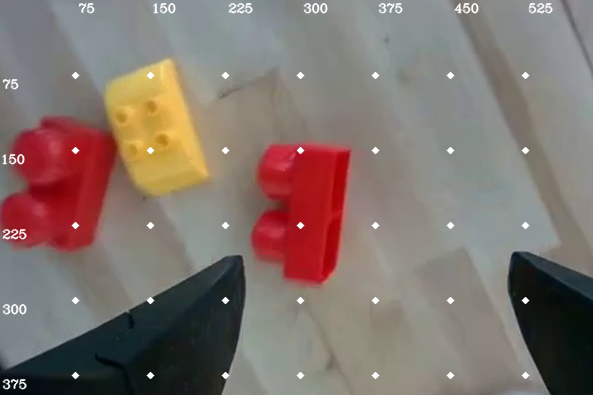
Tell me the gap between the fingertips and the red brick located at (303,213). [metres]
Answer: 0.091 m
